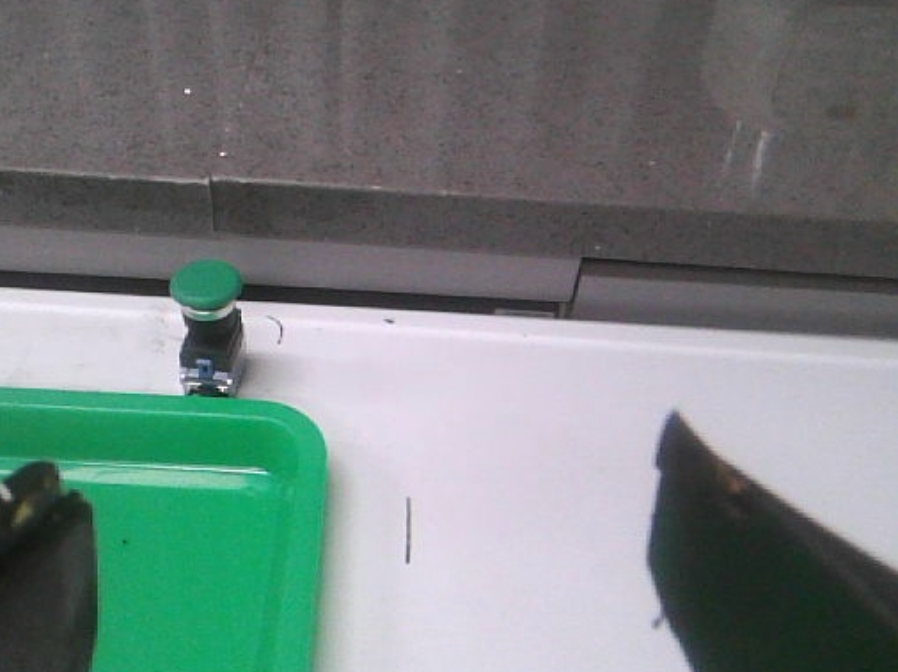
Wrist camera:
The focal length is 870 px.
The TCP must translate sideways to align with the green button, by 8 centimetres left.
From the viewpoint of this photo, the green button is 46 centimetres away.
